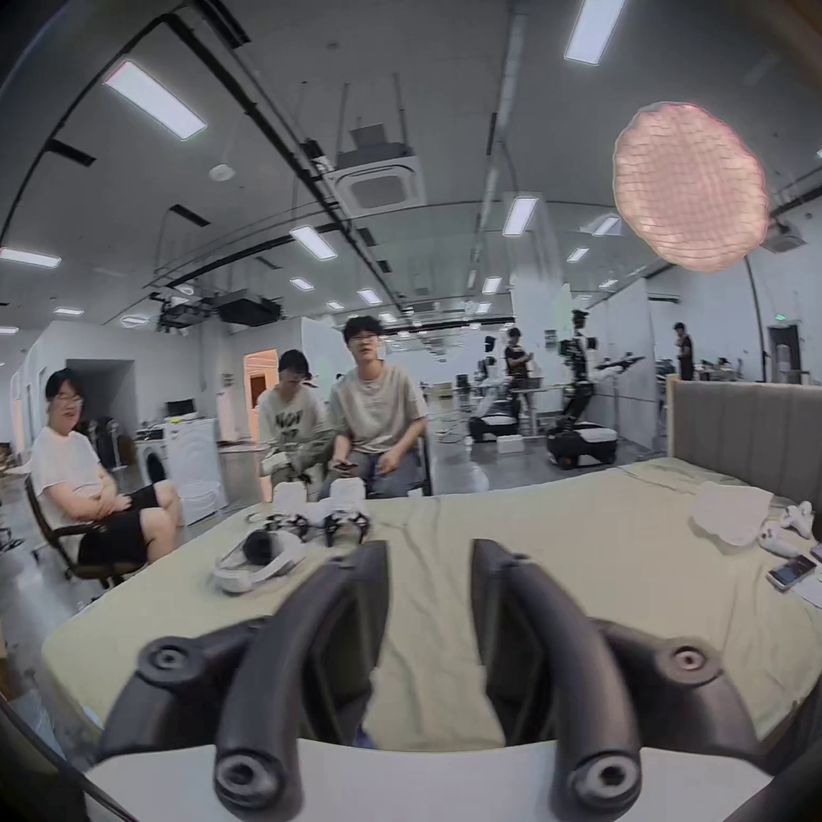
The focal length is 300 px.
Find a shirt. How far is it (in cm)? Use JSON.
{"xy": [374, 412], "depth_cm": 161.6}
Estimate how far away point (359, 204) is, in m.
3.141
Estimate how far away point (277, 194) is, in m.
4.271
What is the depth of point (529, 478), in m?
2.608
